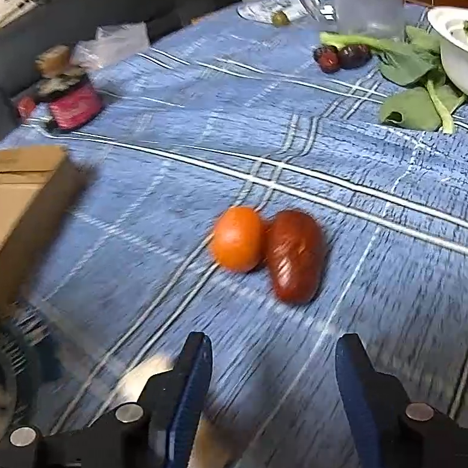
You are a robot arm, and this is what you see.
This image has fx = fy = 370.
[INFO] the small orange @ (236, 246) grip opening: 2.6 centimetres
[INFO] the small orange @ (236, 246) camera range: 17.6 centimetres
